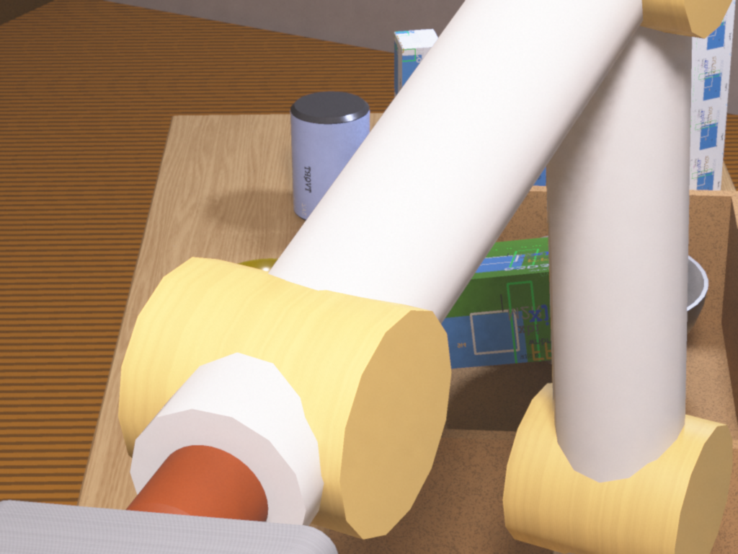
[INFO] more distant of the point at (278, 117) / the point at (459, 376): the point at (278, 117)
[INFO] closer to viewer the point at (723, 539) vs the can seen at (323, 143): the point at (723, 539)
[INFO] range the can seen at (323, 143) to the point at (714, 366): 43 cm
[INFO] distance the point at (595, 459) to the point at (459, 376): 51 cm
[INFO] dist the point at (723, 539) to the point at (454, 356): 21 cm
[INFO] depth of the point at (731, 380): 150 cm
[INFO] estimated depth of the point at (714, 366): 153 cm
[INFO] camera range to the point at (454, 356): 127 cm
